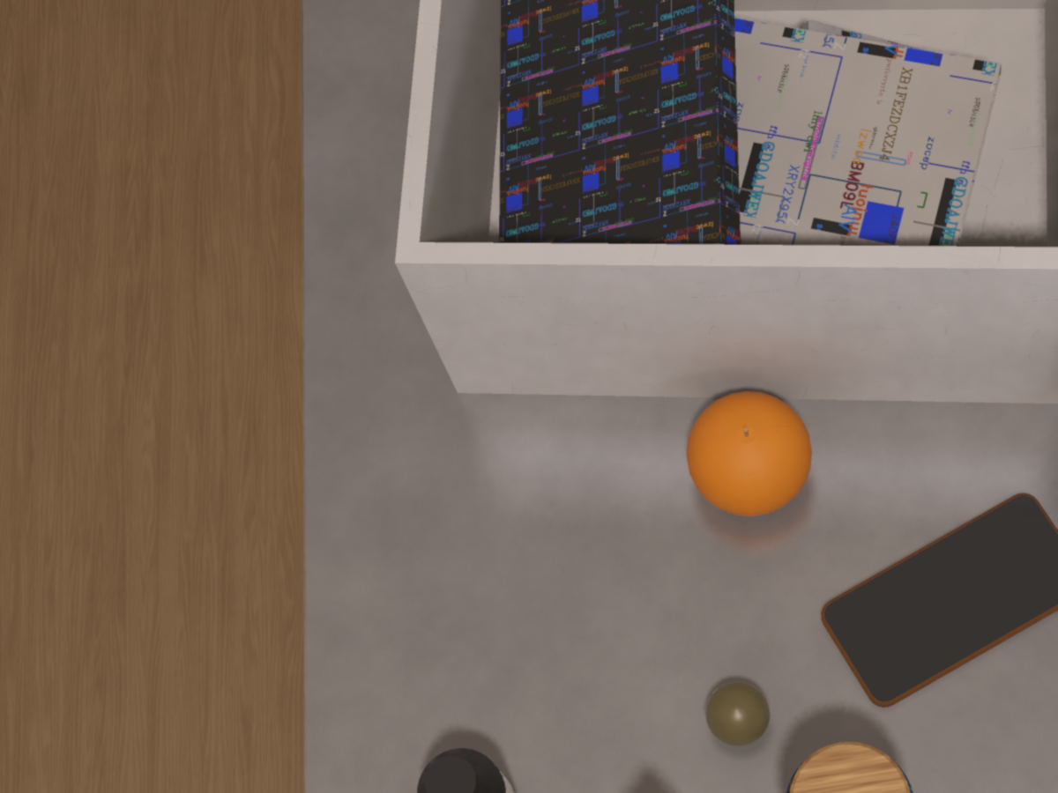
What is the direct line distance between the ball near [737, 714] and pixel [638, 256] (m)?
0.29 metres or so.

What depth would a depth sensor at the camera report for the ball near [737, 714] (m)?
It's 1.36 metres away.

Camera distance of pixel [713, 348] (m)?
Maybe 1.38 metres.

